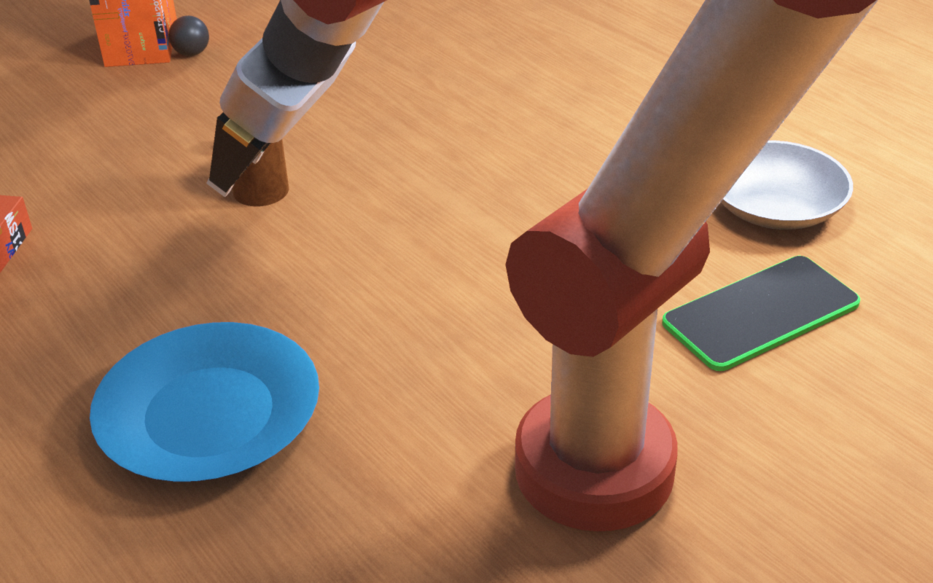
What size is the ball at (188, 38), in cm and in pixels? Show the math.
Real size ≈ 4.2 cm
Edges: (188, 15), (188, 55)
Size in the image = 55 - 15 = 40 px
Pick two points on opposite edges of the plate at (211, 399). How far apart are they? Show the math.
Real size ≈ 16.3 cm
Edges: (92, 429), (316, 373)
Size in the image = √((316 - 92)² + (429 - 373)²) = 231 px
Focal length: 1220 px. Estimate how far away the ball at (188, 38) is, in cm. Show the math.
Distance from the camera = focal length · real size / size in the image = 1220 · 4.2 / 40 = 128.1 cm
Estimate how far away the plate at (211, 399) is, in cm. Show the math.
Distance from the camera = focal length · real size / size in the image = 1220 · 16.3 / 231 = 86.1 cm
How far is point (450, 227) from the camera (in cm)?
107.5
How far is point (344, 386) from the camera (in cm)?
92.1
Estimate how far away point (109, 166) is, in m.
1.162
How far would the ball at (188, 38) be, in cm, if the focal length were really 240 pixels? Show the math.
Distance from the camera = focal length · real size / size in the image = 240 · 4.2 / 40 = 25.2 cm
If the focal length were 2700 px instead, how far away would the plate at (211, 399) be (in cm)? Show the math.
Distance from the camera = focal length · real size / size in the image = 2700 · 16.3 / 231 = 190.5 cm
